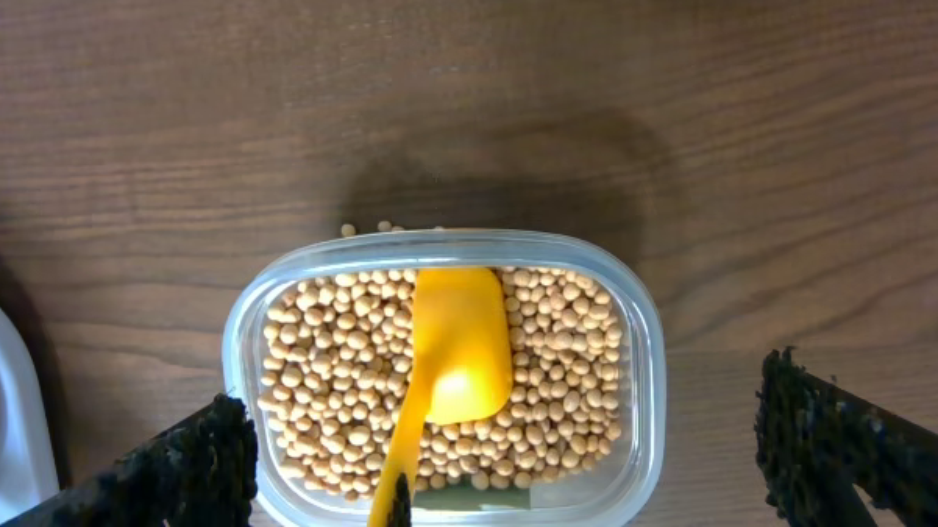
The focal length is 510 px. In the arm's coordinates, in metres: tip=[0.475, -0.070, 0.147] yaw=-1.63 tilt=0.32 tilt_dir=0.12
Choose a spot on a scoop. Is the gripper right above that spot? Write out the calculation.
Scoop: pixel (462, 360)
Spot straight below the gripper: (503, 302)
Error right in the image ~ -0.014 m
Error up in the image ~ -0.018 m
Image right, in the arm's axes = (cos(yaw), sin(yaw)) = (cos(-1.63), sin(-1.63)) = (-0.059, -0.998)
Image up, in the arm's axes = (-sin(yaw), cos(yaw)) = (0.998, -0.059)
Move = error right * image right + error up * image up = -0.014 * (-0.059, -0.998) + (-0.018) * (0.998, -0.059) = (-0.017, 0.015) m
Goal = tip + move = (0.475, -0.070) + (-0.017, 0.015) = (0.458, -0.055) m
Length of the move = sqrt((-0.017)**2 + 0.015**2) = 0.023 m
Lined up (within 0.02 m)? 0.023 >= 0.02, so no
